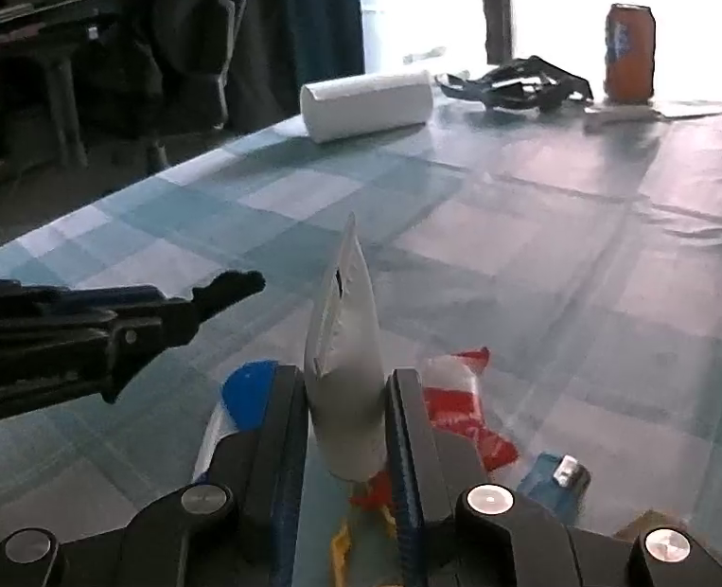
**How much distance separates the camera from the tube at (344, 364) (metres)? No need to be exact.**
0.11 m

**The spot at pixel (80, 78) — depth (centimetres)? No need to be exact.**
102 cm

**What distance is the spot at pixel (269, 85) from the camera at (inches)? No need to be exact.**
80 in

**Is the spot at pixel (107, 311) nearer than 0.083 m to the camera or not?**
no

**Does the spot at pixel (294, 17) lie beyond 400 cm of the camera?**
no

